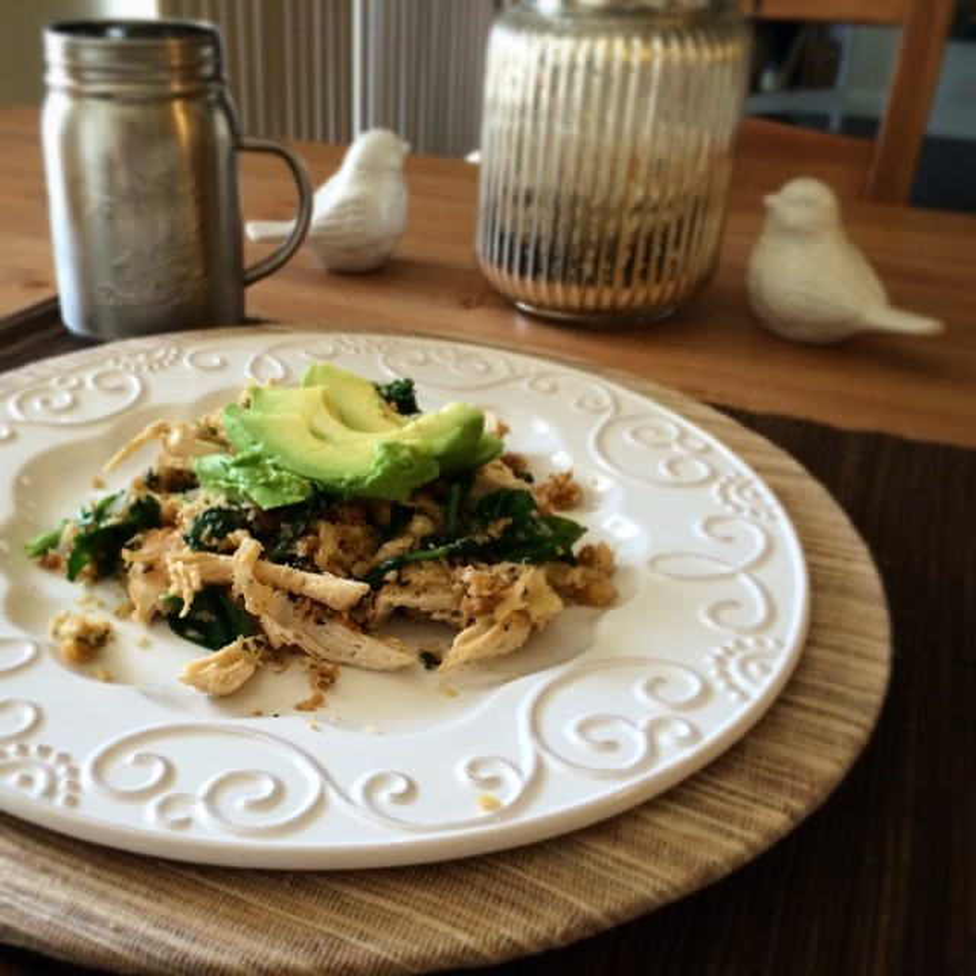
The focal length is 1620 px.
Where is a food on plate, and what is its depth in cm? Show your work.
Location: (334, 532)
Opposite edges: (32, 542), (609, 551)
Size in the image = √((609 − 32)² + (551 − 542)²) = 577 px
Real size ≈ 19.1 cm
Depth = focal length × real size / size in the image = 1620 × 19.1 / 577 = 53.6 cm
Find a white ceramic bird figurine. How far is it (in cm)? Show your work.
Location: (818, 273)
Opposite edges: (766, 197), (905, 334)
Size in the image = √((905 − 766)² + (334 − 197)²) = 195 px
Real size ≈ 9.0 cm
Depth = focal length × real size / size in the image = 1620 × 9.0 / 195 = 74.8 cm
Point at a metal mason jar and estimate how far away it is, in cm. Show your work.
Location: (148, 179)
Opposite edges: (124, 20), (173, 328)
Size in the image = √((173 − 124)² + (328 − 20)²) = 312 px
Real size ≈ 13.1 cm
Depth = focal length × real size / size in the image = 1620 × 13.1 / 312 = 68.0 cm
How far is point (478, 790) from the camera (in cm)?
44.1
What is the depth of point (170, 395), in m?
0.632
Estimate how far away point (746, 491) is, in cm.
57.2
